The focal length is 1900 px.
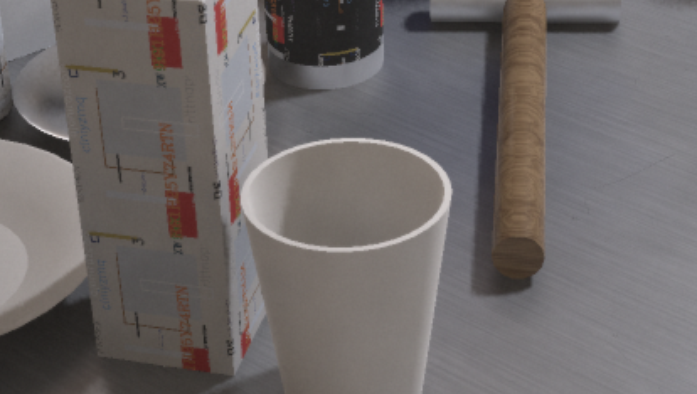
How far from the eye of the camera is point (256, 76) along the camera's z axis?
84.3 cm

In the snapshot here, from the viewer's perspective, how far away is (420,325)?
2.647 ft

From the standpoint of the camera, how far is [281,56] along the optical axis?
108.2cm

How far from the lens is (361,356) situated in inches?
31.42

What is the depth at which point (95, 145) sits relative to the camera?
0.81m

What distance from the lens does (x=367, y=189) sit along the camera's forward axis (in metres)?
0.84

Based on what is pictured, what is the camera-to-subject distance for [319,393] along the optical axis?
81.6 cm

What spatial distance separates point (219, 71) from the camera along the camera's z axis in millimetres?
791

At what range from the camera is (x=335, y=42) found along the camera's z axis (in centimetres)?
106.7
